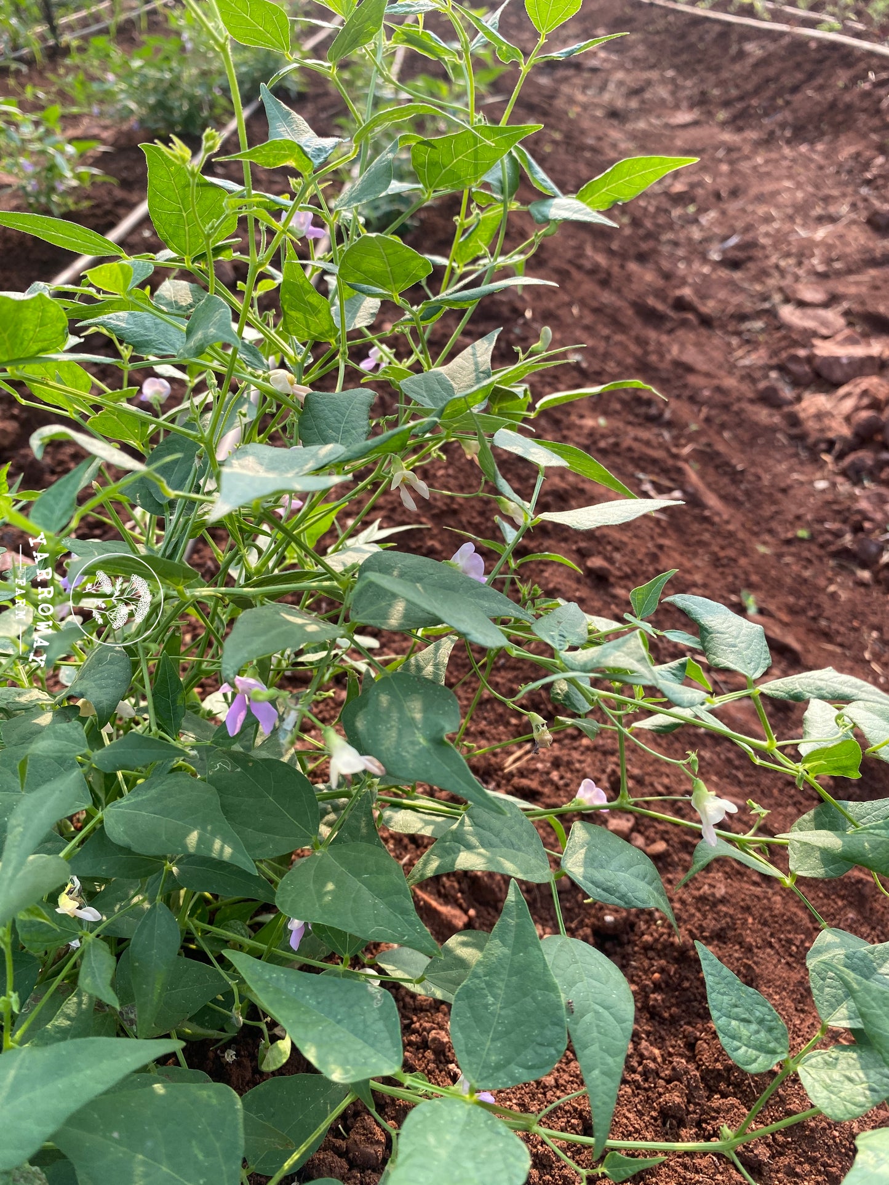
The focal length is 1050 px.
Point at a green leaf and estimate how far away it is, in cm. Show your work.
Position in the image: (595, 1021)
Endpoints: (576, 940), (635, 1169)
Size in the image = √((635 - 576)² + (1169 - 940)²) = 236 px
Physical size ≈ 8.8 cm
Depth = focal length · physical size / size in the image = 1050 · 8.8 / 236 = 39.2 cm
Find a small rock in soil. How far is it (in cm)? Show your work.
Position in the image: (812, 320)
Endpoints: (777, 314), (845, 324)
Size in the image = √((845 - 777)² + (324 - 314)²) = 69 px
Physical size ≈ 7.3 cm
Depth = focal length · physical size / size in the image = 1050 · 7.3 / 69 = 111.1 cm
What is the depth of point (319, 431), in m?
0.42
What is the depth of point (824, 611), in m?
0.83
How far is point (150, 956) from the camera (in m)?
0.40
